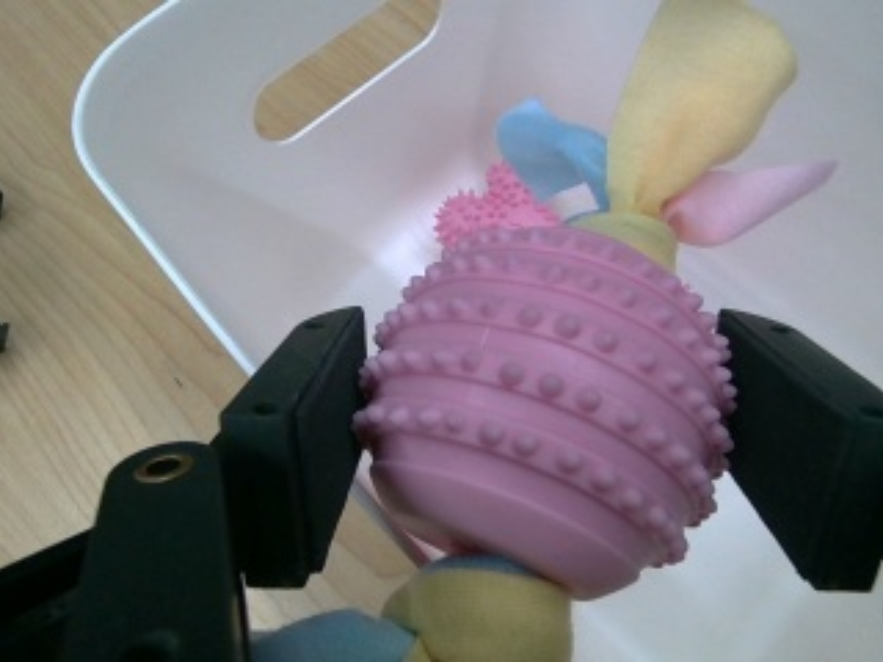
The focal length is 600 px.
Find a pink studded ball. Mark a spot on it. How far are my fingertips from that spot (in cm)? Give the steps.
Where the fingertips would meet: at (537, 365), depth ≈ 11.2 cm
Pink studded ball: at (544, 379), depth ≈ 7.2 cm
Forward = object depth - fingertip depth = 7.2 - 11.2 = -4.0 cm
Right of the fingertips ≈ -0.2 cm
Down from the fingertips ≈ -0.1 cm
Straight-line distance = √(forward² + right² + down²) = √((-4.0)² + (-0.2)² + (-0.1)²) = 4.0 cm
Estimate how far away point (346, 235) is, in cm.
26.7
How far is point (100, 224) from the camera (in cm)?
30.4
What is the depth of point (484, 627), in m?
0.071
